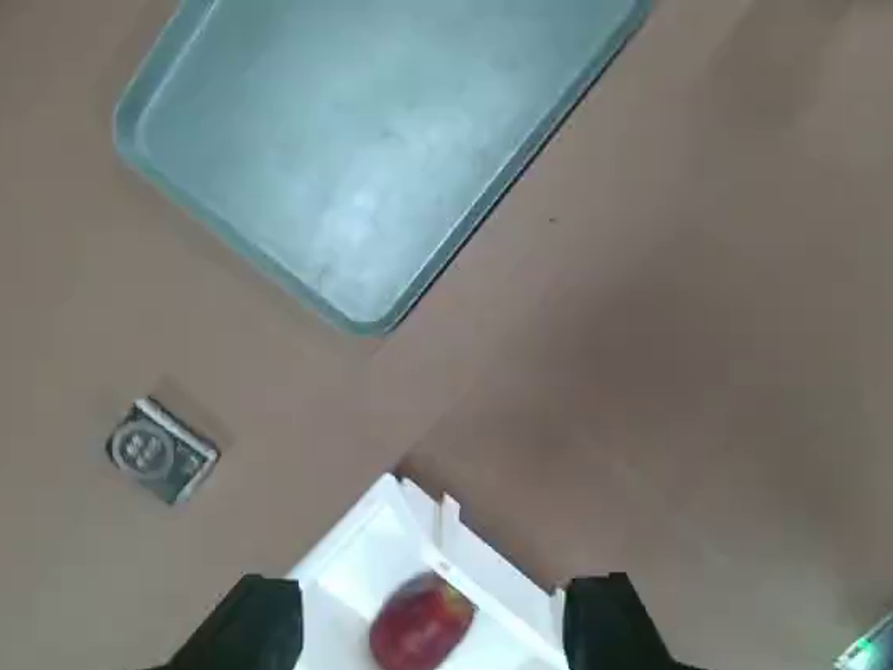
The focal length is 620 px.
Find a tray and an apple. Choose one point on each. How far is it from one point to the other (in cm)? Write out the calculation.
Tray: at (376, 147), depth ≈ 45.8 cm
Apple: at (419, 624), depth ≈ 49.3 cm
Difference in the image plane ≈ 36.7 cm
Depth difference = 49.3 - 45.8 = 3.5 cm
Straight-line distance = √(difference in the image plane² + depth difference²) = √(36.7² + 3.5²) = 36.9 cm
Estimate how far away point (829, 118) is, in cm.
45.9
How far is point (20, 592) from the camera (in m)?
0.543
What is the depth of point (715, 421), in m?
0.514
